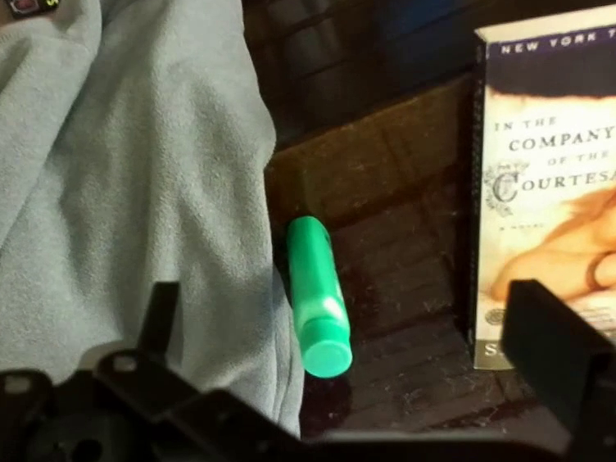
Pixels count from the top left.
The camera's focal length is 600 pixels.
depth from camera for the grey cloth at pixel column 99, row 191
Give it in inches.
12.1
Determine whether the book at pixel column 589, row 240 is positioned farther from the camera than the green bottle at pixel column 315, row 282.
Yes.
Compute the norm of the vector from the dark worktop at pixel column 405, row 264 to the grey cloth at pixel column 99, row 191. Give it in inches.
7.1
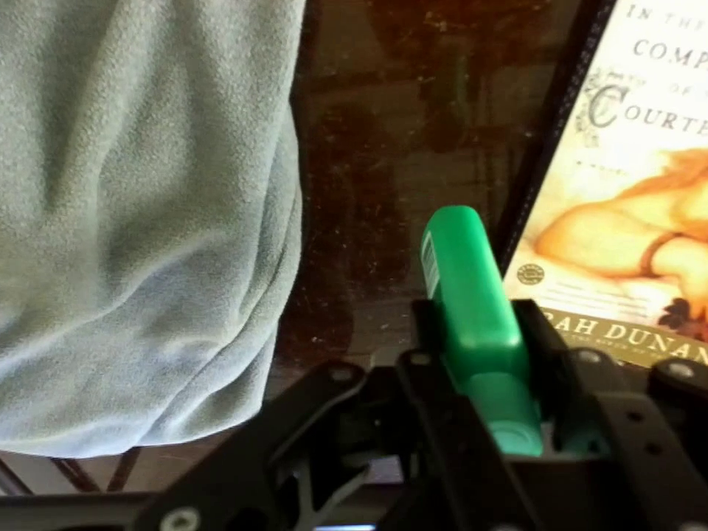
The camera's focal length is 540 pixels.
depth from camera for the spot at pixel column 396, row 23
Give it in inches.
8.6
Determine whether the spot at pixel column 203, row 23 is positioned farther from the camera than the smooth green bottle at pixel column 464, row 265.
Yes.
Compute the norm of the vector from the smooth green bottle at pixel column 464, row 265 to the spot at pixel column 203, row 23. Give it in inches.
4.9
